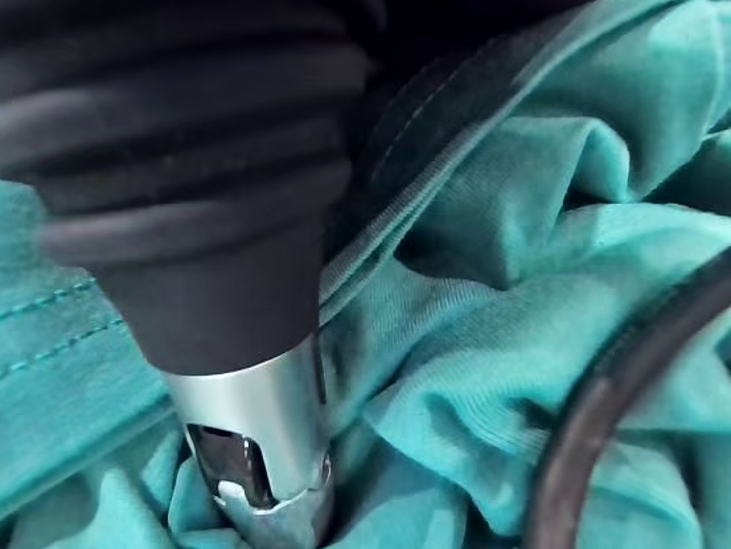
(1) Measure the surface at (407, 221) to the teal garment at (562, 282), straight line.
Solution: Roughly 1.2 in.
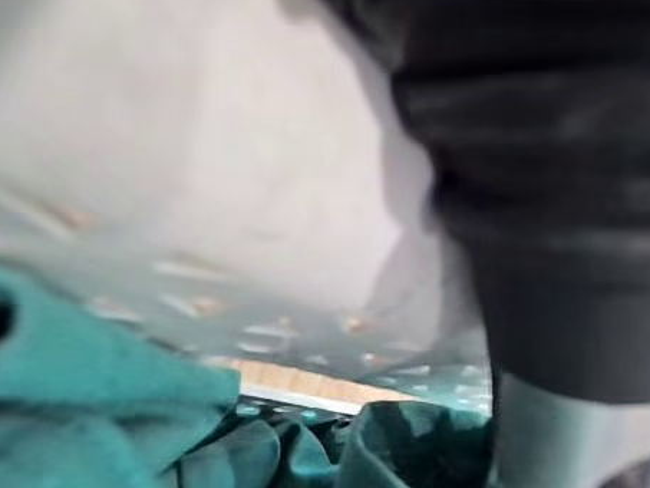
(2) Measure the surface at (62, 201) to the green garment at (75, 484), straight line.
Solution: Roughly 1.8 in.
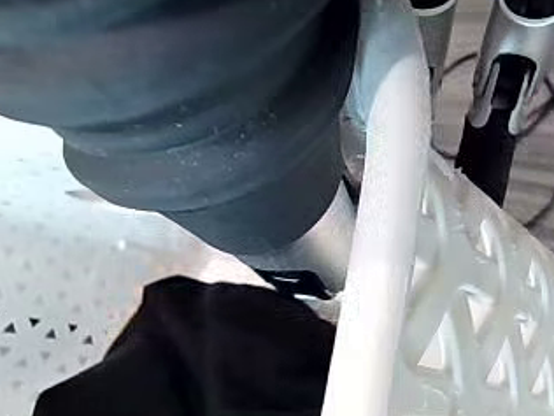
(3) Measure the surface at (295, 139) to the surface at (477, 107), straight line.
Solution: Roughly 3.5 in.
